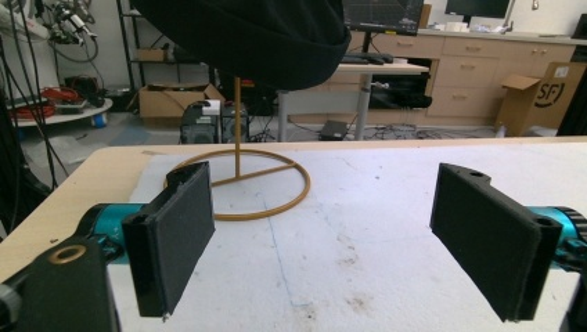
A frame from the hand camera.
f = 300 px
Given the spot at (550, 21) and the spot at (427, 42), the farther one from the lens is the spot at (550, 21).
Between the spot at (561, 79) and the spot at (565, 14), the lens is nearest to the spot at (561, 79).
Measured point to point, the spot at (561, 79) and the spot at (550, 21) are 1.05 m apart.
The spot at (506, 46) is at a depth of 2.70 m.
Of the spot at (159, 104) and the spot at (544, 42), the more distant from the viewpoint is the spot at (544, 42).
